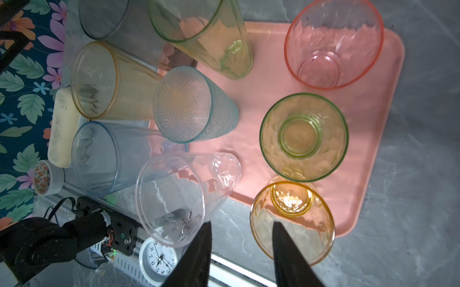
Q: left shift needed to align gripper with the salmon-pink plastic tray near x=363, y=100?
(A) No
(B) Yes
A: (A)
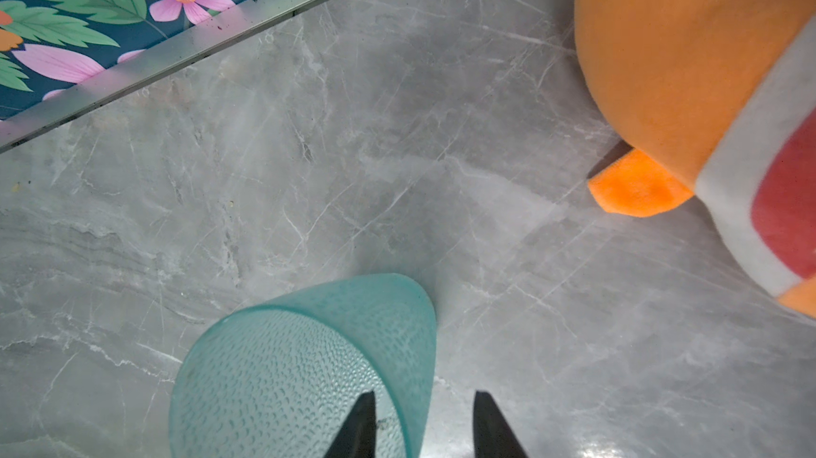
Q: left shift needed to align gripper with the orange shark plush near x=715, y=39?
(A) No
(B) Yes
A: (A)
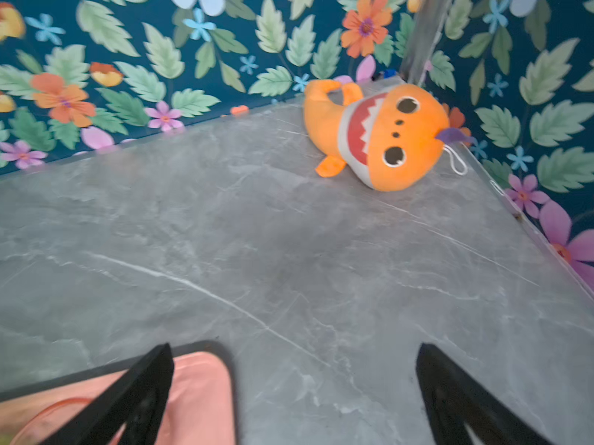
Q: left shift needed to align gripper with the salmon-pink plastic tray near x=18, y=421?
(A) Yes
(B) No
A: (A)
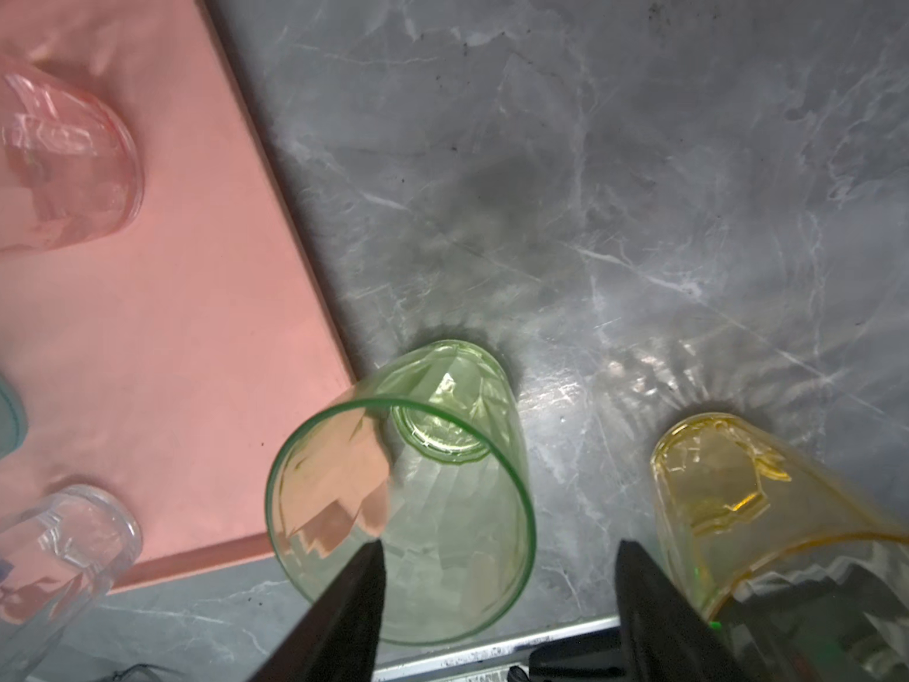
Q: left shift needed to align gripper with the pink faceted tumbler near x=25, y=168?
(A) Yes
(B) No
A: (A)
